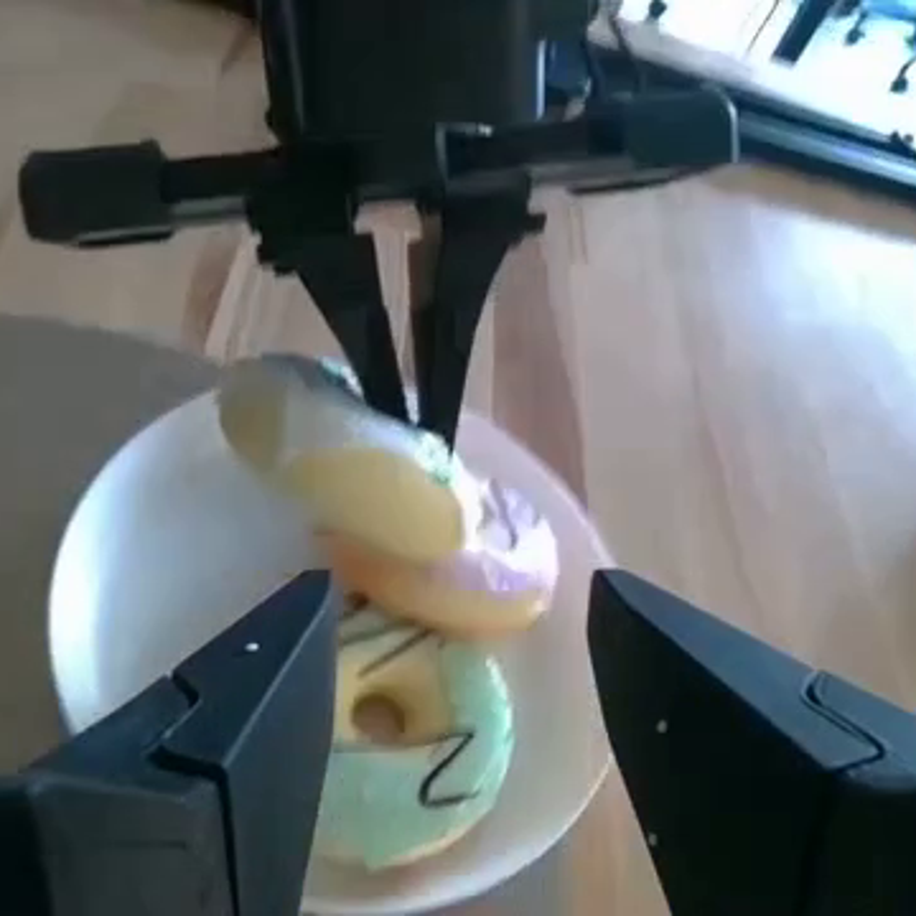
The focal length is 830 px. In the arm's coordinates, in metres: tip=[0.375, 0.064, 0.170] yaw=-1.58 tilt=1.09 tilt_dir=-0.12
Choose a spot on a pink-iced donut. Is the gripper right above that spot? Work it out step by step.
Pink-iced donut: pixel (487, 583)
Going straight down, the gripper lands at: (319, 908)
Gap right in the image: about 0.035 m
Gap up in the image: about 0.072 m
Image right, in the arm's axes = (cos(yaw), sin(yaw)) = (cos(-1.58), sin(-1.58)) = (-0.009, -1.000)
Image up, in the arm's axes = (-sin(yaw), cos(yaw)) = (1.000, -0.009)
Move = gap right * image right + gap up * image up = 0.035 * (-0.009, -1.000) + 0.072 * (1.000, -0.009) = (0.072, -0.036) m
Target = tip + move = (0.375, 0.064) + (0.072, -0.036) = (0.447, 0.028) m
Length of the move = sqrt(0.072^2 + (-0.036)^2) = 0.080 m
Lined up (within 0.02 m)? 0.080 >= 0.02, so no
